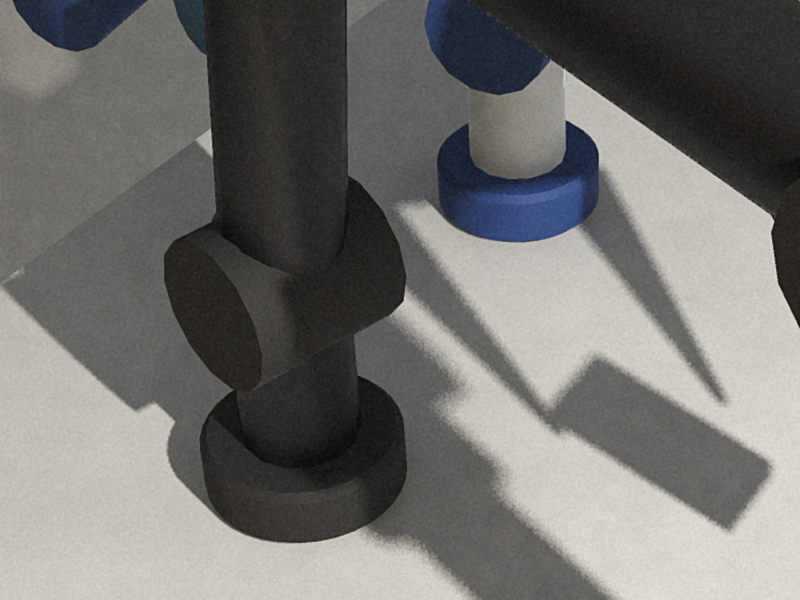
The segment joining the surface at column 142, row 72 and the surface at column 366, row 331 has a length of 208 cm.
Checking the surface at column 169, row 67 against the surface at column 304, row 578, the farther from the camera turns out to be the surface at column 169, row 67.
Of the surface at column 398, row 480 and the surface at column 142, row 72, the one in front from the camera's view is the surface at column 398, row 480.
A string stretched from the surface at column 169, row 67 to the surface at column 450, row 56 would measure 207 cm.
A string stretched from the surface at column 398, row 480 to the surface at column 304, row 578 would measure 7 cm.
